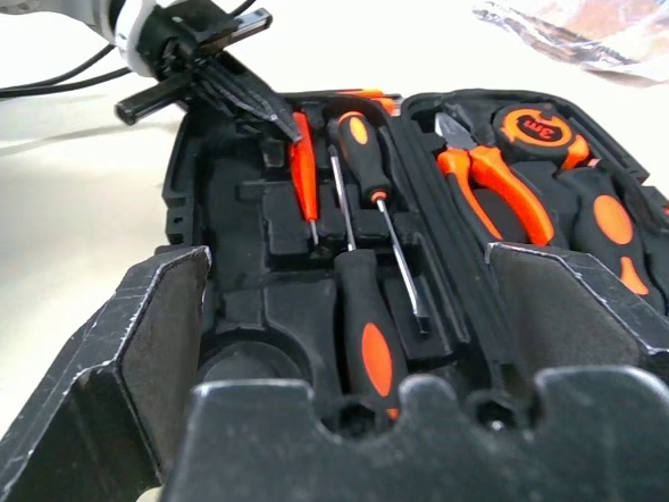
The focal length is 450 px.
For this image, is the surface at (273,168) less than 10cm away from the camera?
[a] No
[b] Yes
-> [a]
Distance of the surface at (411,161) from the lens?
[a] 106cm
[b] 54cm
[c] 14cm
[d] 27cm
-> [d]
does the camera sit more than 10cm from the surface at (18,266)
[a] No
[b] Yes
-> [b]
Would you say the surface at (290,247) or the surface at (275,178) is farther from the camera?
[a] the surface at (290,247)
[b] the surface at (275,178)
-> [b]
